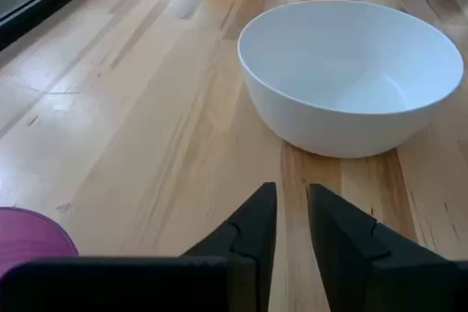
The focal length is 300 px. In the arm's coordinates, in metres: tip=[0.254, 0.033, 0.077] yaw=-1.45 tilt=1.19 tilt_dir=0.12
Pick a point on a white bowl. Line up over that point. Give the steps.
White bowl: at (353, 69)
Spot straight below the gripper: (286, 285)
Offset right in the image ≈ 0.068 m
Offset up in the image ≈ 0.186 m
Image right, in the arm's axes = (cos(yaw), sin(yaw)) = (cos(-1.45), sin(-1.45)) = (0.121, -0.993)
Image up, in the arm's axes = (-sin(yaw), cos(yaw)) = (0.993, 0.121)
Move = offset right × image right + offset up × image up = 0.068 × (0.121, -0.993) + 0.186 × (0.993, 0.121) = (0.193, -0.045) m
New position = tip + move = (0.254, 0.033) + (0.193, -0.045) = (0.447, -0.012) m
Distance to move = √(0.193² + (-0.045)²) = 0.198 m
Lined up to begin with (within 0.02 m)? 0.198 ≥ 0.02, so no
